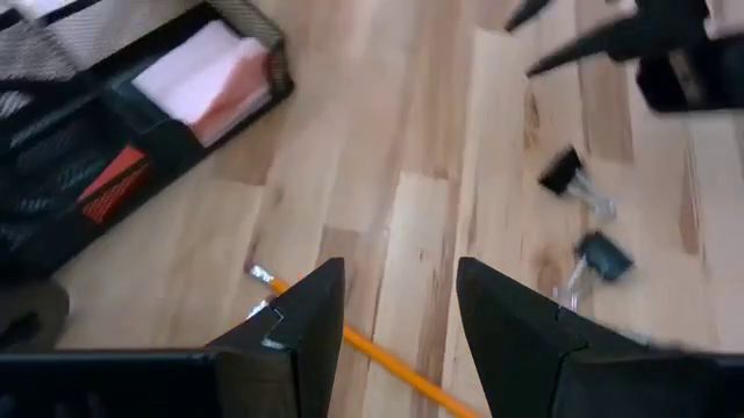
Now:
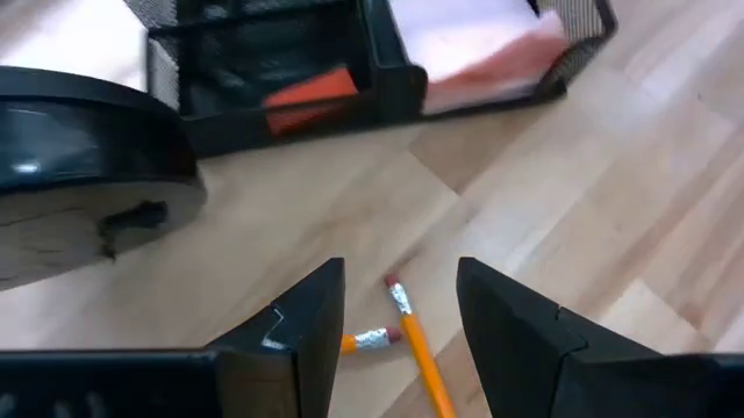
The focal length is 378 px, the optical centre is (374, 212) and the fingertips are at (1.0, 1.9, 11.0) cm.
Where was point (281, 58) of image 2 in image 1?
[72, 164]
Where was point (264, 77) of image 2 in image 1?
[66, 186]
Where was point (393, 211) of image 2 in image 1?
[226, 222]
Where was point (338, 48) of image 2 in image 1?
[114, 133]
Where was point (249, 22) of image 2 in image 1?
[22, 151]
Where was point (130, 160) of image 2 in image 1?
out of view
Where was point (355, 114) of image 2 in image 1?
[157, 172]
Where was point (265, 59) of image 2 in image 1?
[59, 173]
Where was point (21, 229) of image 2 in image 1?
out of view
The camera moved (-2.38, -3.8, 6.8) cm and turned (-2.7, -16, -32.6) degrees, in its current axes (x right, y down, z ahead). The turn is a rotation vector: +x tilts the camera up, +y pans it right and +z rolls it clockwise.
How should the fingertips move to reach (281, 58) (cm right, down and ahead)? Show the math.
Same point in image 1: (72, 164)
Lens distortion: small, but the point shifts too little to triangulate reliably
Depth: about 19.6 cm
Right of the camera = (x - centre x) * depth / focal length = (281 - 374) * 19.6 / 378 = -4.8 cm
Down from the camera = (y - centre y) * depth / focal length = (58 - 212) * 19.6 / 378 = -8.0 cm
From the fingertips = (right, down, depth) - fingertips = (-4.8, -8.0, 19.6) - (1.0, 1.9, 11.0) = (-5.8, -9.9, 8.6) cm
Between the fingers? no
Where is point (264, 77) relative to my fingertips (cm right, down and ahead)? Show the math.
Same point in image 1: (66, 186)
Lens distortion: small, but the point shifts too little to triangulate reliably
Depth: about 19.6 cm
Right of the camera = (x - centre x) * depth / focal length = (264 - 374) * 19.6 / 378 = -5.7 cm
Down from the camera = (y - centre y) * depth / focal length = (77 - 212) * 19.6 / 378 = -7.0 cm
From the fingertips = (right, down, depth) - fingertips = (-5.7, -7.0, 19.6) - (1.0, 1.9, 11.0) = (-6.7, -8.9, 8.6) cm
Between the fingers? no
